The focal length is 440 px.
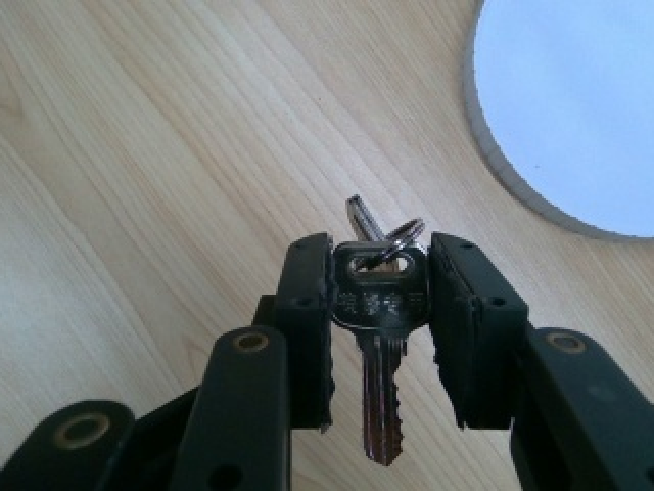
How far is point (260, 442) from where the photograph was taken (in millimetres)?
51

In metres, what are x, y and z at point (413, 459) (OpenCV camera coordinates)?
(0.041, 0.101, 0.207)

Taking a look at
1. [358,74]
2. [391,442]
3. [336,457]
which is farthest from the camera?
[358,74]

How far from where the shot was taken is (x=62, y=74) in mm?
226

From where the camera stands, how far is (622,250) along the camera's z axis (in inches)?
8.63

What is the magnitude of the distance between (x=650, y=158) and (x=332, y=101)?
0.530 feet

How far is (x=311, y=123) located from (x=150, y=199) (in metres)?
0.088

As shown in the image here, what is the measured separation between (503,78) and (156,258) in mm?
191

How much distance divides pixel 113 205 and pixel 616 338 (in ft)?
0.840

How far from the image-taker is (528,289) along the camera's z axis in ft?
0.710

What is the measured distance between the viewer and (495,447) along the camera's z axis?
20.7 cm

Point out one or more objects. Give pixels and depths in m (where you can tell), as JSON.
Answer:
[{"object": "small key ring", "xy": [401, 234]}, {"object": "silver key", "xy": [377, 348], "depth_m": 0.087}]

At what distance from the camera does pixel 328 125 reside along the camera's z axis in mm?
225

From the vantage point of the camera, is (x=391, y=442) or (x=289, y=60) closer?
(x=391, y=442)

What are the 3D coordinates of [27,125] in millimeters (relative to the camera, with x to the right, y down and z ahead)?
(-148, -59, 223)

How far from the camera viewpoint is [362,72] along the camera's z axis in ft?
0.748

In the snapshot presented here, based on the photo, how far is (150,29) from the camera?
229 mm

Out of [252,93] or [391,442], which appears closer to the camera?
[391,442]
